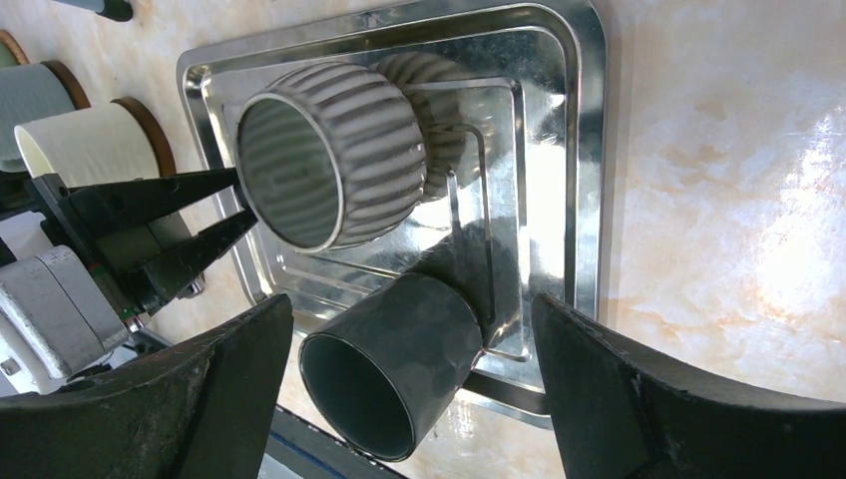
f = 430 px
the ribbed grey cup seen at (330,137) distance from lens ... 19.9 centimeters
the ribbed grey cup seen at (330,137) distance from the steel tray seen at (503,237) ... 11.4 centimeters
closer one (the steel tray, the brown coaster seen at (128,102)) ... the steel tray
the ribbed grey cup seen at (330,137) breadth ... 10.8 centimeters
